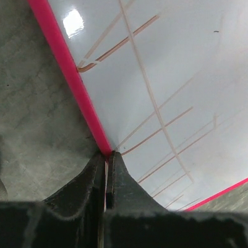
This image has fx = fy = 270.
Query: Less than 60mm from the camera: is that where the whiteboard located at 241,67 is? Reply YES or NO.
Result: NO
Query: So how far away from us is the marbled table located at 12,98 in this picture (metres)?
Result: It's roughly 0.106m from the lens.
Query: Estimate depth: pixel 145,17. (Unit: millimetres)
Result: 105mm from the camera.
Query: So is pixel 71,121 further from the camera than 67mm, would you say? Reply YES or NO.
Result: YES
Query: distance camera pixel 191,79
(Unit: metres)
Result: Roughly 0.137m from the viewpoint.
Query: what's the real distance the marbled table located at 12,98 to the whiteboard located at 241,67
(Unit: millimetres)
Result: Roughly 117mm in a straight line.
